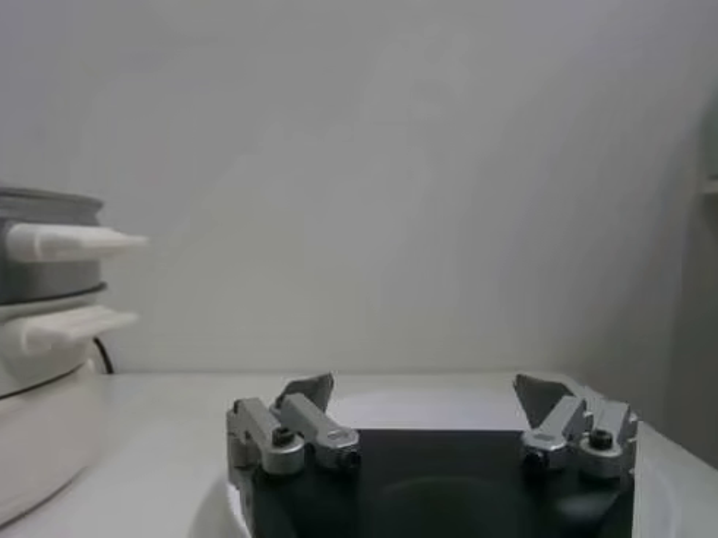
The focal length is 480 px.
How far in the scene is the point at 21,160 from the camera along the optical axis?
26.45 inches

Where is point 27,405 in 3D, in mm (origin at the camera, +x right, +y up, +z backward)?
(-223, -92, -343)

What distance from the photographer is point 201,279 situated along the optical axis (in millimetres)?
683

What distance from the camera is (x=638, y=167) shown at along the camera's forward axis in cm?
68.1

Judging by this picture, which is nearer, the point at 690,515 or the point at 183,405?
the point at 690,515

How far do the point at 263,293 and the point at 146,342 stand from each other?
175 mm

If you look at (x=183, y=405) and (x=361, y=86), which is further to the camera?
(x=361, y=86)

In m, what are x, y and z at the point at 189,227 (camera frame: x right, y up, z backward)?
(-0.229, 0.057, -0.677)

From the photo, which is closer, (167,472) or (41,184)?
(167,472)

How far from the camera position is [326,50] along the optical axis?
657 millimetres

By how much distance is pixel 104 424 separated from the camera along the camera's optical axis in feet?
1.684

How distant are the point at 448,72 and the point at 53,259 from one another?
1.758 feet

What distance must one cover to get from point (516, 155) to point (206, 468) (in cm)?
55.3

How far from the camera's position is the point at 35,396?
0.350m

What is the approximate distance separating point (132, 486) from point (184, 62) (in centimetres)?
52.4

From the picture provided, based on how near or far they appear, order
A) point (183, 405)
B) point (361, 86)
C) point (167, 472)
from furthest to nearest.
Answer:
point (361, 86) > point (183, 405) > point (167, 472)

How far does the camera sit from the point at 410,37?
0.656 metres

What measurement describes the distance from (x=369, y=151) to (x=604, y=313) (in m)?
0.430

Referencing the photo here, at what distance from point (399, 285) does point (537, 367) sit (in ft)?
0.807

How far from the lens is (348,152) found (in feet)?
2.198

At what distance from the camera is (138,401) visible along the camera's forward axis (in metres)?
0.581

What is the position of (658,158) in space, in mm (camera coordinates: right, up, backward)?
(453, 167, -681)

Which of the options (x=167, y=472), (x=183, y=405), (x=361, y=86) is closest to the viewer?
(x=167, y=472)
